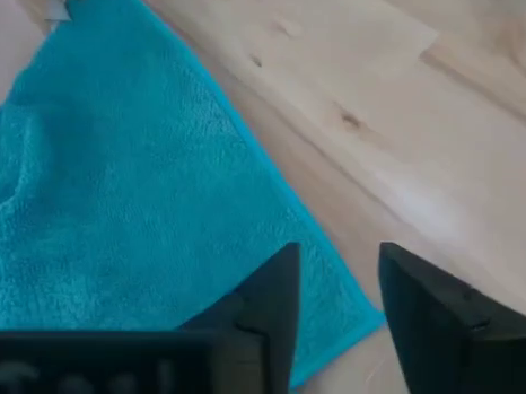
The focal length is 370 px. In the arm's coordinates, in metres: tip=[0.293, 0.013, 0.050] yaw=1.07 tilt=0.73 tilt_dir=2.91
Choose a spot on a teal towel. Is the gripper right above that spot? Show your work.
Teal towel: at (112, 226)
Where the gripper would land: (360, 280)
Gap right in the image: about -0.140 m
Gap up in the image: about 0.033 m
Image right, in the arm's axes = (cos(yaw), sin(yaw)) = (cos(1.07), sin(1.07)) = (0.480, 0.877)
Image up, in the arm's axes = (-sin(yaw), cos(yaw)) = (-0.877, 0.480)
Move = gap right * image right + gap up * image up = -0.140 * (0.480, 0.877) + 0.033 * (-0.877, 0.480) = (-0.096, -0.107) m
Target = tip + move = (0.293, 0.013) + (-0.096, -0.107) = (0.197, -0.094) m
Length of the move = sqrt((-0.096)^2 + (-0.107)^2) = 0.144 m
Lined up (within 0.02 m)? 0.144 >= 0.02, so no
